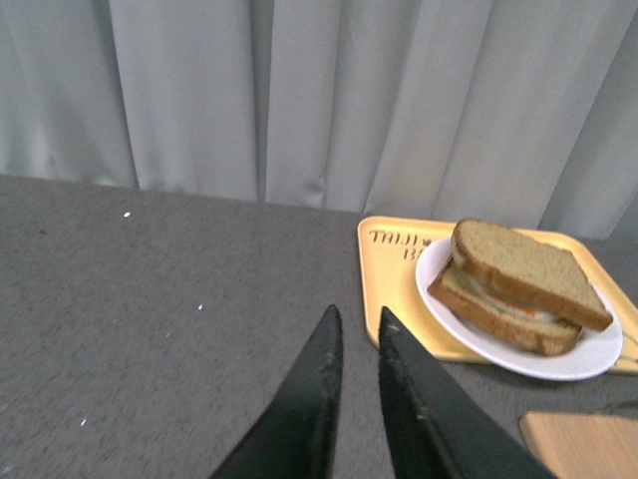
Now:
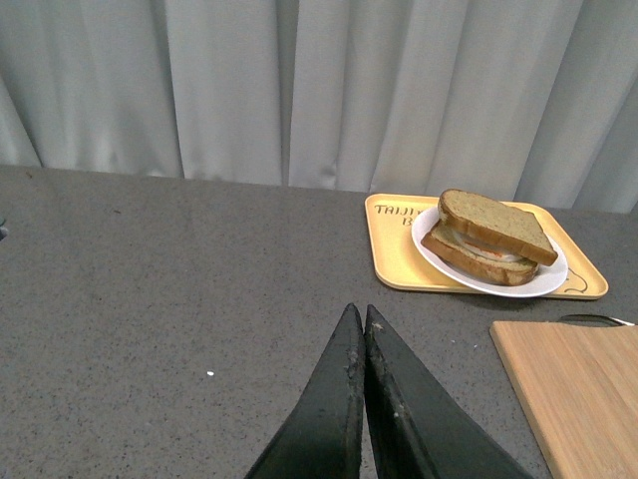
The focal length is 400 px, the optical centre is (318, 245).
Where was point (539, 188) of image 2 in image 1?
[571, 212]
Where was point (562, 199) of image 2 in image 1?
[599, 226]
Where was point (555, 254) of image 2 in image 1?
[609, 319]
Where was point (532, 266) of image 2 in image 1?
[576, 331]
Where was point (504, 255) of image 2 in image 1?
[539, 314]
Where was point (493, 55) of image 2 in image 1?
[528, 47]
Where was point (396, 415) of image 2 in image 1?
on the gripper
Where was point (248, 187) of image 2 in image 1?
[216, 202]
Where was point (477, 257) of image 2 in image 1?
[501, 315]
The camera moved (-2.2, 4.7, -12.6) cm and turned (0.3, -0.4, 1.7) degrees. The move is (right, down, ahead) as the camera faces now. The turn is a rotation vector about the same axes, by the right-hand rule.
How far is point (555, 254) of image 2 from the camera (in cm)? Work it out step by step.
In image 1: (609, 319)
Lens distortion: small
With the camera's turn undone = (609, 319) rotated by (-0.3, 0.4, -1.7) degrees = (616, 313)
Disparity in x = 616 - 555 = 61 px
Pixels from centre = 616 - 318 = 298 px
Depth = (focal length * move right - pixels from centre * move ahead) / disparity = (400 * (-2.2) - 298 * (-12.6)) / 61 = (-880 - (-3754.8)) / 61 = 2874.8 / 61 = 47.1 cm
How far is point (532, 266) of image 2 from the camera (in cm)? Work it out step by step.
In image 1: (576, 331)
Lens distortion: small
With the camera's turn undone = (576, 331) rotated by (-0.3, 0.4, -1.7) degrees = (583, 326)
Disparity in y = 326 - 266 = 60 px
Pixels from centre = 326 - 245 = 81 px
Depth = (focal length * move down - pixels from centre * move ahead) / disparity = (400 * 4.7 - 81 * (-12.6)) / 60 = (1880 - (-1020.6)) / 60 = 2900.6 / 60 = 48.3 cm
